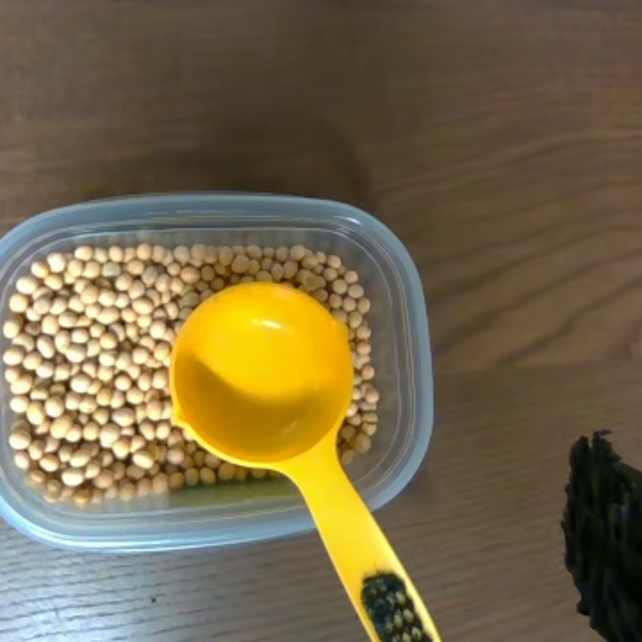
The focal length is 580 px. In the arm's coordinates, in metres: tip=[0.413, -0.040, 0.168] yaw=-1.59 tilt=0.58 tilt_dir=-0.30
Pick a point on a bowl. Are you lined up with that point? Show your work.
Bowl: pixel (209, 516)
Spot straight below the gripper: (199, 451)
Gap right in the picture ≈ 0.003 m
Gap up in the picture ≈ -0.021 m
Picture right, in the arm's axes = (cos(yaw), sin(yaw)) = (cos(-1.59), sin(-1.59)) = (-0.019, -1.000)
Picture up, in the arm's axes = (-sin(yaw), cos(yaw)) = (1.000, -0.019)
Move = gap right × picture right + gap up × picture up = 0.003 × (-0.019, -1.000) + (-0.021) × (1.000, -0.019) = (-0.021, -0.003) m
New position = tip + move = (0.413, -0.040) + (-0.021, -0.003) = (0.392, -0.043) m
Length of the move = √((-0.021)² + (-0.003)²) = 0.021 m
Lined up (within 0.02 m)? 0.021 ≥ 0.02, so no
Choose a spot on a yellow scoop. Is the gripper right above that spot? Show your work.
Yellow scoop: pixel (259, 357)
Spot straight below the gripper: (199, 451)
Gap right in the picture ≈ 0.020 m
Gap up in the picture ≈ 0.034 m
Picture right, in the arm's axes = (cos(yaw), sin(yaw)) = (cos(-1.59), sin(-1.59)) = (-0.019, -1.000)
Picture up, in the arm's axes = (-sin(yaw), cos(yaw)) = (1.000, -0.019)
Move = gap right × picture right + gap up × picture up = 0.020 × (-0.019, -1.000) + 0.034 × (1.000, -0.019) = (0.034, -0.021) m
New position = tip + move = (0.413, -0.040) + (0.034, -0.021) = (0.447, -0.061) m
Length of the move = √(0.034² + (-0.021)²) = 0.040 m
Lined up (within 0.02 m)? 0.040 ≥ 0.02, so no
